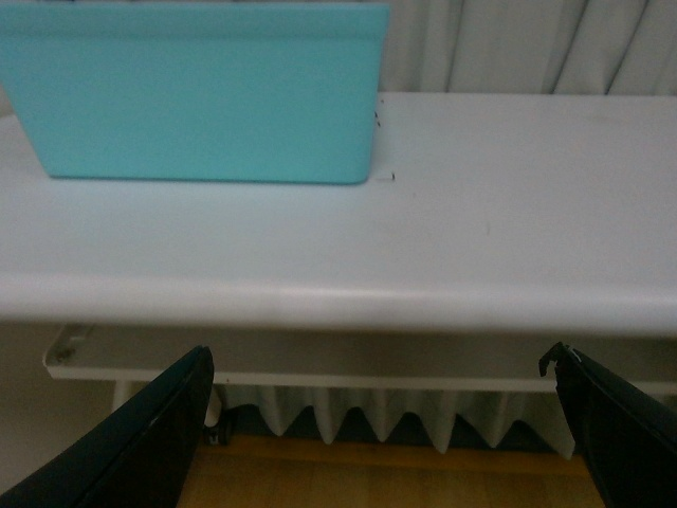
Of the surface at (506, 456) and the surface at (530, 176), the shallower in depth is the surface at (530, 176).
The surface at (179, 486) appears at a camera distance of 0.085 m.
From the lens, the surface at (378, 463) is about 0.874 m away.
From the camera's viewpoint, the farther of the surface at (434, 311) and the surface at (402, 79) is the surface at (402, 79).
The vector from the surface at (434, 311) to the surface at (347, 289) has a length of 0.049 m.
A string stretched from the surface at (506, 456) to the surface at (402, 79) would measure 0.774 m.
